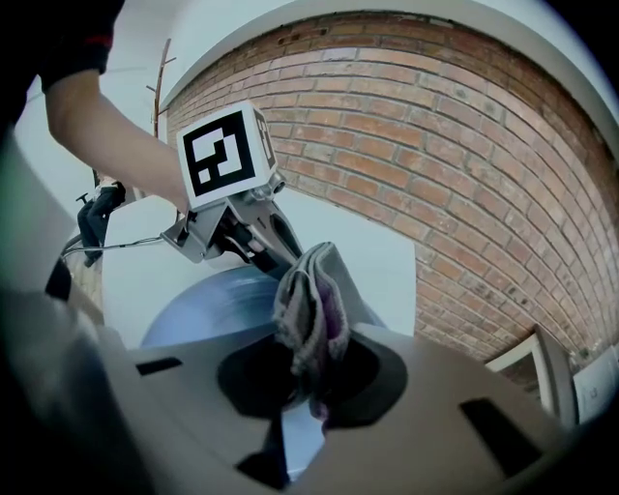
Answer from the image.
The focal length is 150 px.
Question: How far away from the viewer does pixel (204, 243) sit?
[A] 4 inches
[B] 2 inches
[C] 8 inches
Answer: A

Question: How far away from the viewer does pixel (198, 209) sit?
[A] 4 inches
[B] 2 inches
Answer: A

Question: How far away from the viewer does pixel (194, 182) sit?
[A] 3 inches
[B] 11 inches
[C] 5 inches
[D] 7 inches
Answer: A

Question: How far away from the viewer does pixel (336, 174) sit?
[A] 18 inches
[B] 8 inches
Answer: A

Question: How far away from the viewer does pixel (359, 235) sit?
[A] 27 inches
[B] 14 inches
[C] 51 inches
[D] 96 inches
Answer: B

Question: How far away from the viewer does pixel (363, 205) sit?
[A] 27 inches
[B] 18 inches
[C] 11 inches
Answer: B

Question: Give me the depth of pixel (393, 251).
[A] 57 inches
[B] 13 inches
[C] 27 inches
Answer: B

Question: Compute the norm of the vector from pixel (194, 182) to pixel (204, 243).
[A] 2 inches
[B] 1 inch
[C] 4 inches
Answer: A

